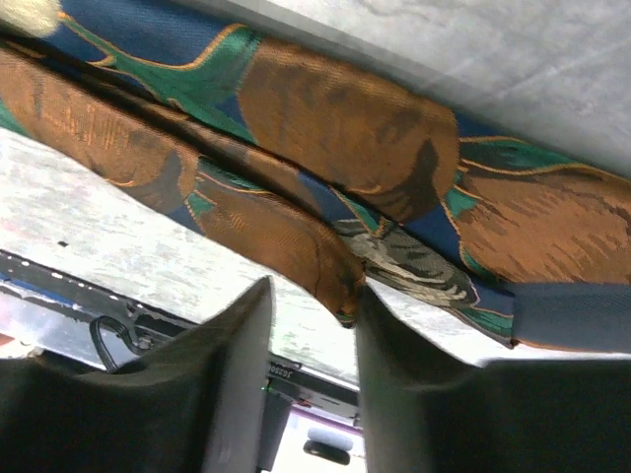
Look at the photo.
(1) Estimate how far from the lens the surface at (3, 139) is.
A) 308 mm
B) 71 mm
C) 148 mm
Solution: C)
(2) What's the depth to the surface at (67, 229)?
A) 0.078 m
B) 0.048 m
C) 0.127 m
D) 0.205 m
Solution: D)
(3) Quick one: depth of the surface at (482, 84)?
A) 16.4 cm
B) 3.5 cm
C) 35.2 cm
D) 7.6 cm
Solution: D)
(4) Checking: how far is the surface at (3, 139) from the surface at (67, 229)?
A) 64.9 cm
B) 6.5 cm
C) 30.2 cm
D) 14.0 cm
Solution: B)
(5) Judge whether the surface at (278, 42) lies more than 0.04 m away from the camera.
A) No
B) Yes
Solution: B)
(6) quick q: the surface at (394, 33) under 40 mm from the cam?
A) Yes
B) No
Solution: B)
